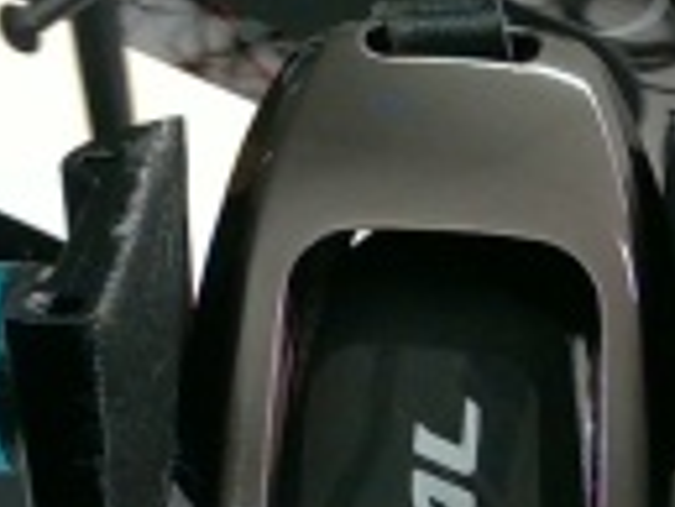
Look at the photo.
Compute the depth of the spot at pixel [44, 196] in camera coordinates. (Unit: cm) about 40.4cm
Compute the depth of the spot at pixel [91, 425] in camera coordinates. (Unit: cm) about 8.0cm
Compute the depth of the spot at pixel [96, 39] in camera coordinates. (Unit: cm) about 25.3cm
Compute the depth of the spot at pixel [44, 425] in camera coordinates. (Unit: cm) about 8.1cm
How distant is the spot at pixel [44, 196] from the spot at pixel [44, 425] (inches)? about 13.2in
